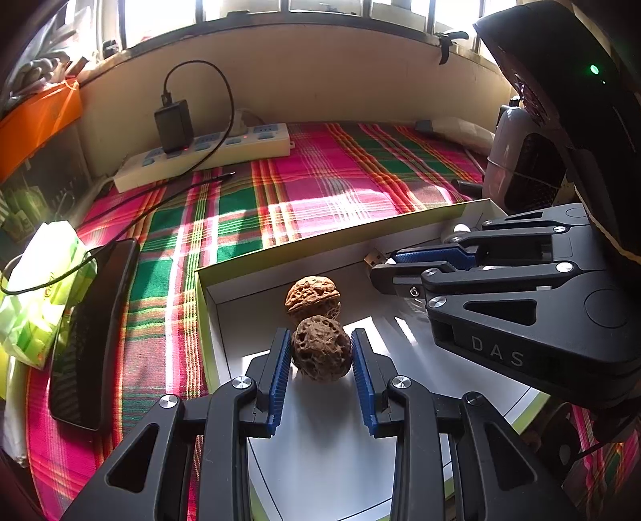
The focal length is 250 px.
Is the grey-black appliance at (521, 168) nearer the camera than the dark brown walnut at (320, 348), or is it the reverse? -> the dark brown walnut
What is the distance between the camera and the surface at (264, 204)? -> about 219mm
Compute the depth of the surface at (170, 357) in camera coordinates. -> about 125mm
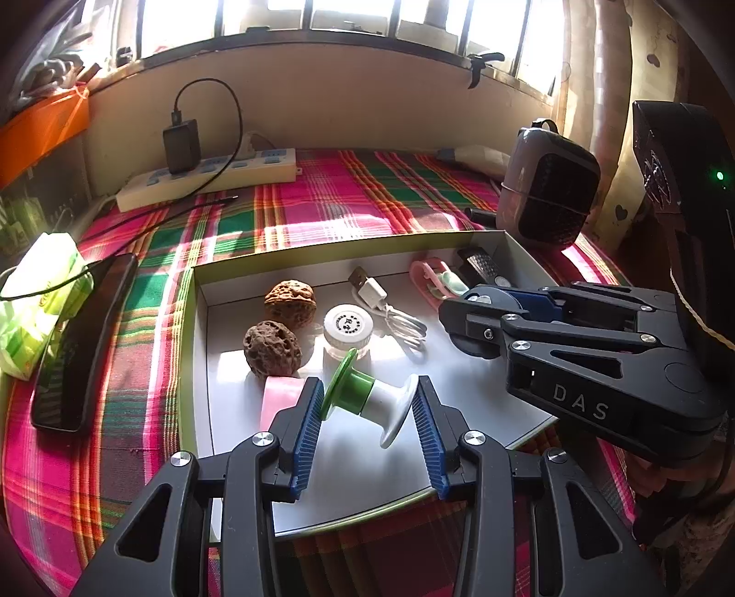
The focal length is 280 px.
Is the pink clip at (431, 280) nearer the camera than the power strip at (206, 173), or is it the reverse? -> the pink clip
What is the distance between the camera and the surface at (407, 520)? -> about 105mm
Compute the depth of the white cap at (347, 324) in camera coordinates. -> about 152mm
